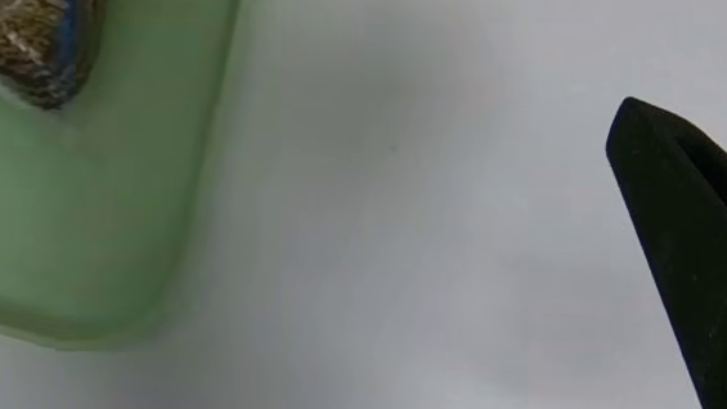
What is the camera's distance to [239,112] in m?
0.240

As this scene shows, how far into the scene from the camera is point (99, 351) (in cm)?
23.9

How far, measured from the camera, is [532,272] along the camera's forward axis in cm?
24.5

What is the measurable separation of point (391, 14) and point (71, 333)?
131mm

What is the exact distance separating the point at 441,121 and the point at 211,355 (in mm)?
94

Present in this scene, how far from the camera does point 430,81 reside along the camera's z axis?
0.242 meters

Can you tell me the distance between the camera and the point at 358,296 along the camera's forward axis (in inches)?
9.55

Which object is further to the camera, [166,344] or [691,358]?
[166,344]

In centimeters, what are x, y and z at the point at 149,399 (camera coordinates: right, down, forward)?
(-6.3, 5.7, 24.1)

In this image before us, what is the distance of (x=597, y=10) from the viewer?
24.4 centimetres

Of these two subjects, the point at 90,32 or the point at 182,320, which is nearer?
the point at 90,32

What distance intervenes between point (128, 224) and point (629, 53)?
149 millimetres

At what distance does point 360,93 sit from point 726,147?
9.9cm

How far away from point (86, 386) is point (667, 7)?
7.72 inches

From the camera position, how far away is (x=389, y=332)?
0.243m

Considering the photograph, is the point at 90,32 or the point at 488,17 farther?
the point at 488,17

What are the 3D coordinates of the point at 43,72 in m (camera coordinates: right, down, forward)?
(-0.084, -0.035, 0.209)

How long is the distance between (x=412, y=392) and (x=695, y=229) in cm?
15.2

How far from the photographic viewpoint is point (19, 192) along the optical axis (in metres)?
0.236

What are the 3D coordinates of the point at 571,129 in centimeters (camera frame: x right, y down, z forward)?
(5.6, -2.1, 24.4)

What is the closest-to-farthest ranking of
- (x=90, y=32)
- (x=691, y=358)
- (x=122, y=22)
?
(x=691, y=358)
(x=90, y=32)
(x=122, y=22)

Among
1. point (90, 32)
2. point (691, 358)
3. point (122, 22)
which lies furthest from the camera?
point (122, 22)

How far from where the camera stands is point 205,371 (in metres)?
0.241
